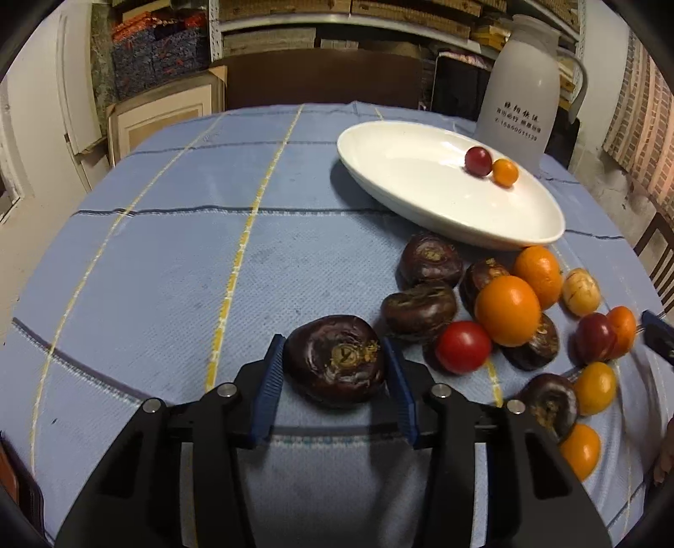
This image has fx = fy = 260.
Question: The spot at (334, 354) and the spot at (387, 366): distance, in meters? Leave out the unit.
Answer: 0.023

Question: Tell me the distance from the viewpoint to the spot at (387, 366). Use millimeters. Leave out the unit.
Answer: 105

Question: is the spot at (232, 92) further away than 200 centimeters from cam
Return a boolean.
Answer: False

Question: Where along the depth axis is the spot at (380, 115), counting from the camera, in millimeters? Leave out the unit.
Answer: 430

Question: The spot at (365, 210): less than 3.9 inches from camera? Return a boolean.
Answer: False

